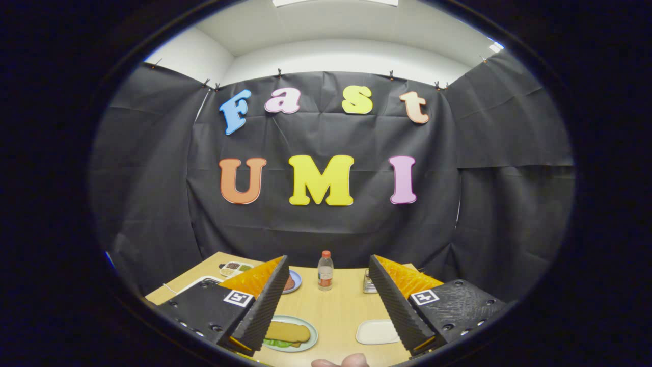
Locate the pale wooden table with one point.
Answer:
(335, 310)

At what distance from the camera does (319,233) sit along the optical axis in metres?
0.902

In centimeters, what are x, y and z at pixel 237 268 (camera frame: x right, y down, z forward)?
(-47.7, 48.3, 63.1)

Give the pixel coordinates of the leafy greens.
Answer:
(278, 343)

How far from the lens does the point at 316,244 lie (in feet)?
2.951

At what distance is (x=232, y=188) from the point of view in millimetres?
894

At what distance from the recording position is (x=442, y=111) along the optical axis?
85.2cm

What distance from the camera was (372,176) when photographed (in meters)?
0.908

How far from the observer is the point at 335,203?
2.989 feet

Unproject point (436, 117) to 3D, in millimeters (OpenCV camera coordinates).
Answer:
(727, -545, 859)

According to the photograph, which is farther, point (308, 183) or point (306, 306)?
point (308, 183)

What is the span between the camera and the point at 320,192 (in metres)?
0.913

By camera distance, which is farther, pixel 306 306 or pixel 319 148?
pixel 319 148

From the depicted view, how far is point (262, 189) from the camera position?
910 millimetres

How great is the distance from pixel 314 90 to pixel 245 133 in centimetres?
54.7

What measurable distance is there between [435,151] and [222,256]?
1532 mm

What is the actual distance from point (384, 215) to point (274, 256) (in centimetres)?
72.8

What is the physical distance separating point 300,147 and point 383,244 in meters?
0.823
